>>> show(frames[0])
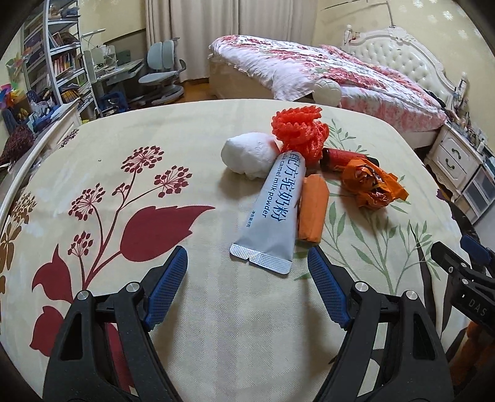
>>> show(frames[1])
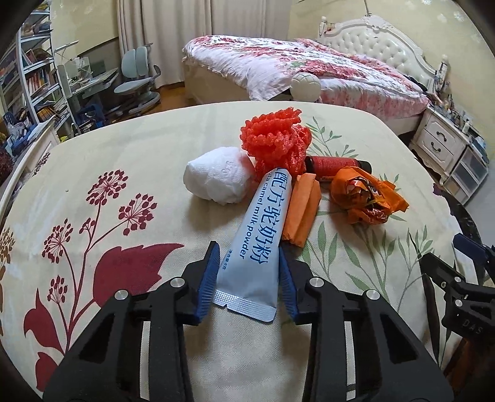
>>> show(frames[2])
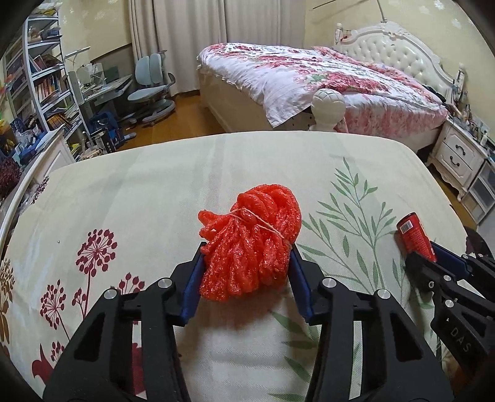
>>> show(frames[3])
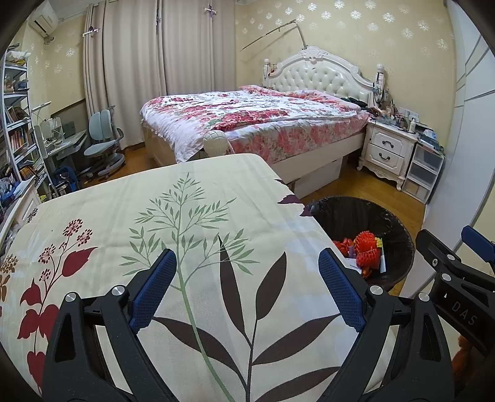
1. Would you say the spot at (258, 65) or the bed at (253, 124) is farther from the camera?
spot at (258, 65)
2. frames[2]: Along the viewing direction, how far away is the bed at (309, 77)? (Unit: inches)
18.7
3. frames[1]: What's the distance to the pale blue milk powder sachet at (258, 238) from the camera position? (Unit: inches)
4.3
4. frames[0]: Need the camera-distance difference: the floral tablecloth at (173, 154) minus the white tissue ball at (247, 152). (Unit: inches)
2.2
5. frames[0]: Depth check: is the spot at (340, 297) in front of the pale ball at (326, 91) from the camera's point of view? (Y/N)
Y.
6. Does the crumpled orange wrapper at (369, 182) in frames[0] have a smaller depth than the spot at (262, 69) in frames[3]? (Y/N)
Y.
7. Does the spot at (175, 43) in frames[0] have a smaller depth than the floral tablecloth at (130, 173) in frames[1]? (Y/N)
N.
